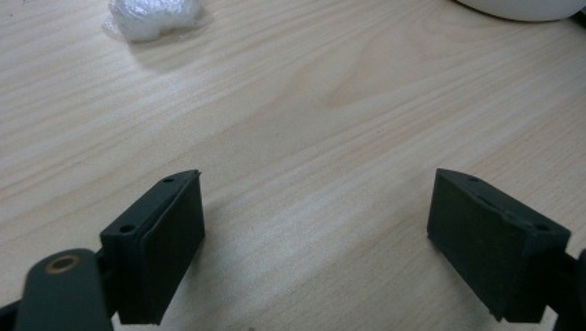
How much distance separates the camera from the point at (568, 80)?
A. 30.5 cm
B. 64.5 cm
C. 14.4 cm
C
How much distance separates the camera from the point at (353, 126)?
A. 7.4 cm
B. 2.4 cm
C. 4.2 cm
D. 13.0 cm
D
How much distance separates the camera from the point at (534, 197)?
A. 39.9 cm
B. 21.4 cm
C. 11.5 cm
C
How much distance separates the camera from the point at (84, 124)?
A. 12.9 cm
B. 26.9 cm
A
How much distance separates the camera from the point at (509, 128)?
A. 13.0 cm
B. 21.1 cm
A
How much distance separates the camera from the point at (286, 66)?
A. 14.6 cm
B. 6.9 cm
A
